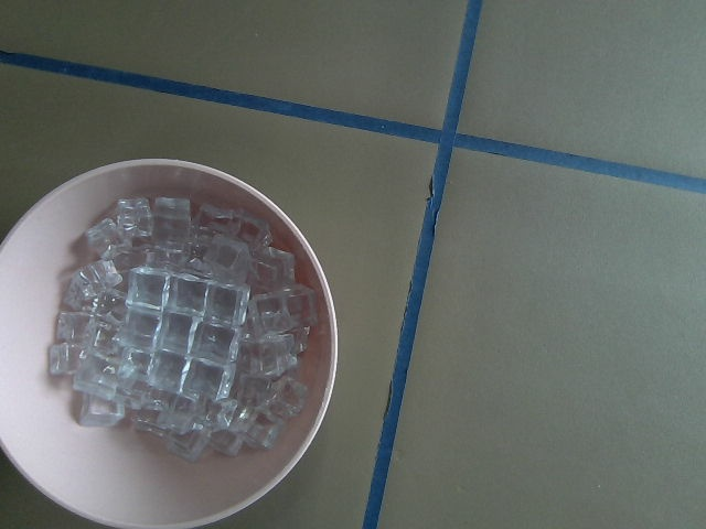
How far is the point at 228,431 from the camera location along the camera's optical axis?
32.3 cm

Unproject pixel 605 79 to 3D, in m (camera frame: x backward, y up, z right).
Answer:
(-0.362, 0.130, 0.178)

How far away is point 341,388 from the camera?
14.41 inches

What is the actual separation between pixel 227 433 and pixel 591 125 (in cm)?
32.6

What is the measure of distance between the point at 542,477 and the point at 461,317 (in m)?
0.13

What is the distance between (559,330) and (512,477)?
0.360 ft

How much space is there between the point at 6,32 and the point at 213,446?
344mm

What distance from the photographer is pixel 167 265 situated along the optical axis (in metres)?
0.32

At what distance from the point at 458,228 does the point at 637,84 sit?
0.534 ft

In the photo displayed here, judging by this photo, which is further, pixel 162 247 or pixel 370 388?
pixel 370 388

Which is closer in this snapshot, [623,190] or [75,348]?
[75,348]

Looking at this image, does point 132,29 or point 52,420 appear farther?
point 132,29

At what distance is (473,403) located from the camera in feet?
1.19

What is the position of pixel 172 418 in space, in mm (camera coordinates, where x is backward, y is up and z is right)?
(-323, -99, -115)

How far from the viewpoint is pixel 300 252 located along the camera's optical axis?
0.981 ft

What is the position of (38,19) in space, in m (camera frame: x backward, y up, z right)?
(-0.381, 0.183, -0.238)

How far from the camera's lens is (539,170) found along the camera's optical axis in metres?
0.36

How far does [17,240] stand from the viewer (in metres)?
0.28

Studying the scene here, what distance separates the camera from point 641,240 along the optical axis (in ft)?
1.18

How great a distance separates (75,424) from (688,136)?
1.499 ft

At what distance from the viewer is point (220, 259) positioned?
319 mm
